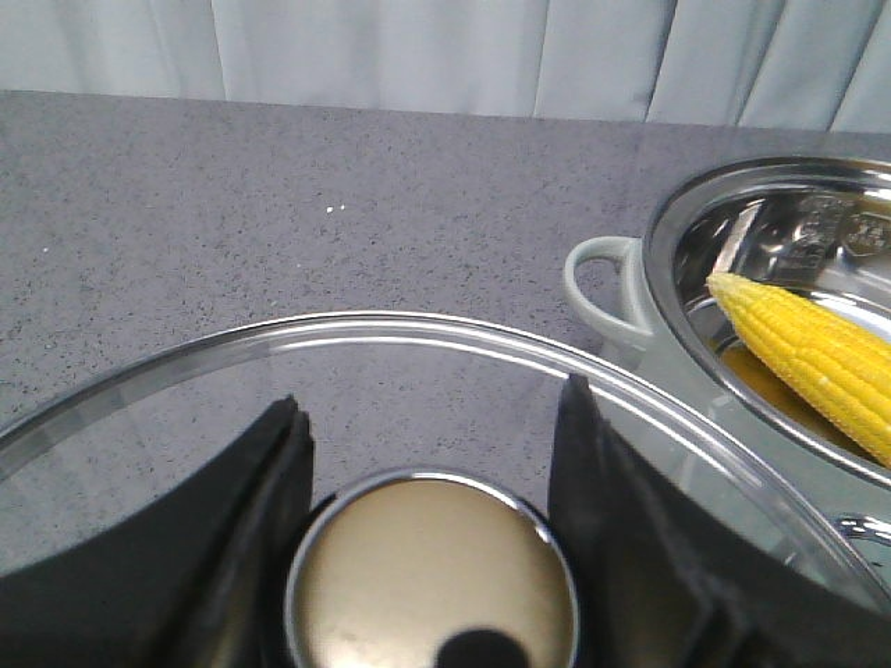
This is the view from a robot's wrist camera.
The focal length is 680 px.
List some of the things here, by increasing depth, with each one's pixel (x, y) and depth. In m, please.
yellow corn cob: [842, 369], 0.338 m
metal cooking pot: [819, 230], 0.409 m

